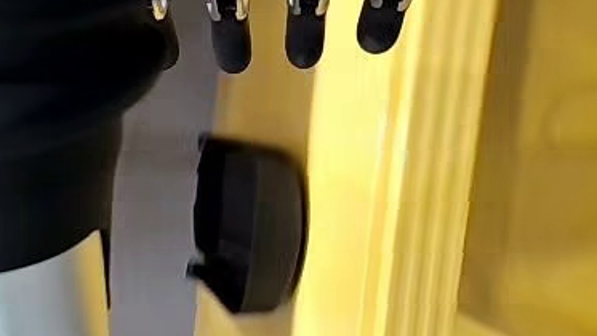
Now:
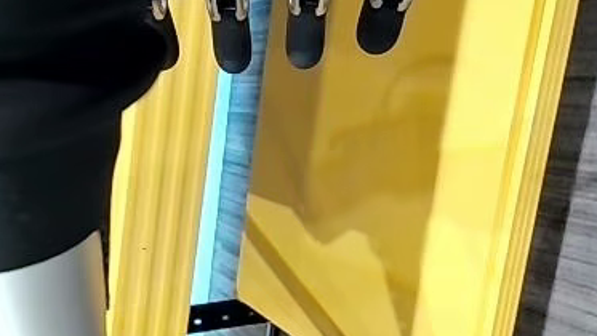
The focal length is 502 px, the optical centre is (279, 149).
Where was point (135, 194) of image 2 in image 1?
out of view
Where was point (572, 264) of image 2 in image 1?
out of view
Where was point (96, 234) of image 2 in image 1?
on the gripper
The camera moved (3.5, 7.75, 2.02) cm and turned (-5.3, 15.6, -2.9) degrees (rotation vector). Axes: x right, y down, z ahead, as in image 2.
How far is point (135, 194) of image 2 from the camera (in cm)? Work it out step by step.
In image 1: out of view, so can't triangulate
Depth ≈ 21.0 cm
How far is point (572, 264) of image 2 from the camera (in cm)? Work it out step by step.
In image 1: out of view, so can't triangulate
Depth ≈ 53.4 cm
